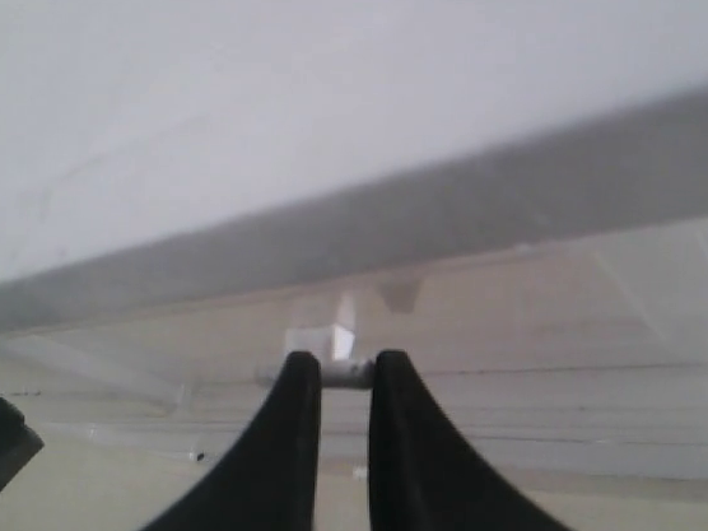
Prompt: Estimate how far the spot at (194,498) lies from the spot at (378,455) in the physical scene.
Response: 0.038 m.

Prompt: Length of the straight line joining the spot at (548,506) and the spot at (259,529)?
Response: 0.237 m.

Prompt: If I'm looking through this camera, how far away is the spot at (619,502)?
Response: 0.256 m.

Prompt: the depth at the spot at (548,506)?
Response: 0.271 m.

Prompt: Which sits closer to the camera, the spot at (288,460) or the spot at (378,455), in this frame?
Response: The spot at (288,460).

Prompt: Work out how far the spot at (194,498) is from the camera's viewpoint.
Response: 0.072 m.

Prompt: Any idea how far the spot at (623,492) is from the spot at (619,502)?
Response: 0.004 m.

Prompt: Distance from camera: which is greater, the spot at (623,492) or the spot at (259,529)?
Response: The spot at (623,492).

